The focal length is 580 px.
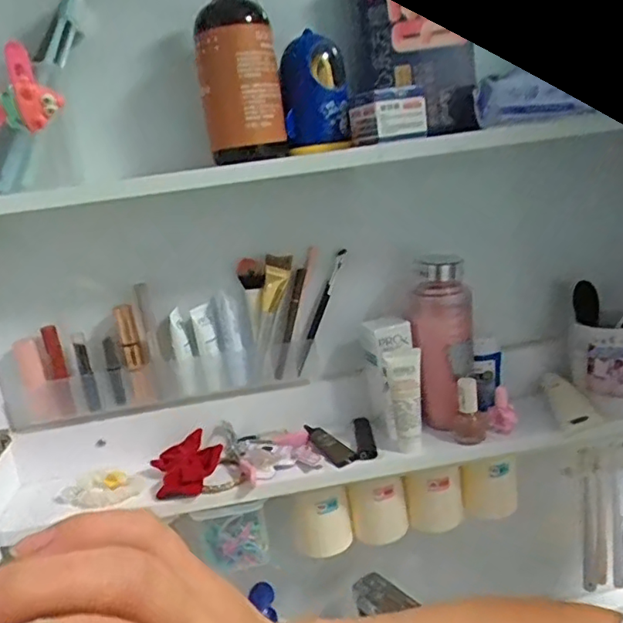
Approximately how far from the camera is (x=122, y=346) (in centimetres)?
62.0

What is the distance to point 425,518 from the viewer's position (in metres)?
0.654

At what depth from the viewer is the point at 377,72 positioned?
57.5 cm

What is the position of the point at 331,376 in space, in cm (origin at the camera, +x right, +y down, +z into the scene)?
(2.3, 7.5, 67.0)

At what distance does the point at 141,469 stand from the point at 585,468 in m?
0.493

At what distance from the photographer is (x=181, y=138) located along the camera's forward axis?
1.910 ft

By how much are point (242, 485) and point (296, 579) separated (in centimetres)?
23.0

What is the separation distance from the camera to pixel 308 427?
0.659 metres

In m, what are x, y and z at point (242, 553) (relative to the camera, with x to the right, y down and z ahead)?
(-0.071, 0.249, 0.594)

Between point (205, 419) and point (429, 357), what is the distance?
10.27 inches

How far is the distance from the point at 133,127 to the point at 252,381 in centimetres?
29.8

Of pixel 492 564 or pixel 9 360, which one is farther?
pixel 492 564

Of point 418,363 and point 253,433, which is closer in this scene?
point 418,363

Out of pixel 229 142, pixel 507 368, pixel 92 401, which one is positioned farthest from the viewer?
pixel 507 368

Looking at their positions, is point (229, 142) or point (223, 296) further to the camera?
point (223, 296)

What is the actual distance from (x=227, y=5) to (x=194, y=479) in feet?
1.482

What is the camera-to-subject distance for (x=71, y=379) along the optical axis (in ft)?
2.039

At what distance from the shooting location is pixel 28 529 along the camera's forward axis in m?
0.571

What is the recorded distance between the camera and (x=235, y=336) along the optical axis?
635mm

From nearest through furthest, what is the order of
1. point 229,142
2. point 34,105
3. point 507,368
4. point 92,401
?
point 34,105 < point 229,142 < point 92,401 < point 507,368

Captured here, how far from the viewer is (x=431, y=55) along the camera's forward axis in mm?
588

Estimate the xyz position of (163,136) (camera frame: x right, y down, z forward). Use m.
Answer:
(-0.151, -0.179, 0.591)

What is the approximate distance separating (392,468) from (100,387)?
323 millimetres
